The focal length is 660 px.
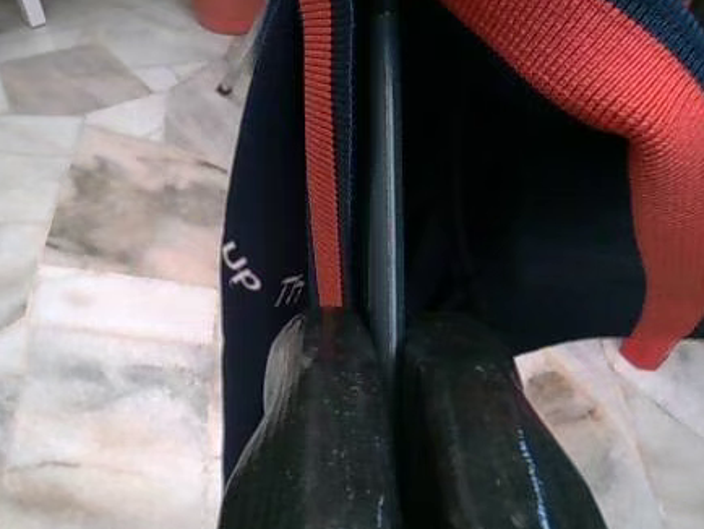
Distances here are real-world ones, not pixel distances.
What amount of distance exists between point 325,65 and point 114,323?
1001 mm

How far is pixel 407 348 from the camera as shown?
8.2 centimetres

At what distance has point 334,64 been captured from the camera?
3.60 inches

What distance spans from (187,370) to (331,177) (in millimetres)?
928

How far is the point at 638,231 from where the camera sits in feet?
0.349

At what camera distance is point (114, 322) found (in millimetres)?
1016

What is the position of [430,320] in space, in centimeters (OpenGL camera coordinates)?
(1.1, -0.8, -8.8)

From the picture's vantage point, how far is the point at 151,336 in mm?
1004

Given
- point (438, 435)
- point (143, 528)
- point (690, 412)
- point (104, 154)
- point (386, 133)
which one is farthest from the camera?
point (104, 154)

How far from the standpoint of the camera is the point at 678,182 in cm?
9.8

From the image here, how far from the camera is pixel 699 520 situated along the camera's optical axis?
0.915 metres

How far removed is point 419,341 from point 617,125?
0.133 ft

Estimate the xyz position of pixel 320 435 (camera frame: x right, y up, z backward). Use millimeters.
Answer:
(-3, -17, -63)

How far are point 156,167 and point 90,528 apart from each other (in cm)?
68.1

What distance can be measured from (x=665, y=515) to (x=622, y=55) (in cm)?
100.2

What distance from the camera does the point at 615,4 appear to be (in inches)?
3.24

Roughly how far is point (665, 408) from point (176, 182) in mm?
935

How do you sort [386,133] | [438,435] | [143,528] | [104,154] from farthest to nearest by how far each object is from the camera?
[104,154] > [143,528] > [386,133] > [438,435]

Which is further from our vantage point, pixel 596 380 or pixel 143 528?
pixel 596 380

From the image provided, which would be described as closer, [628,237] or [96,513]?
[628,237]

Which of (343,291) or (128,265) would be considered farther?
(128,265)

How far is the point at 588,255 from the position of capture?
0.385ft

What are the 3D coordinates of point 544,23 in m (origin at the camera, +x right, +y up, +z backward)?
(0.025, 0.031, -0.085)
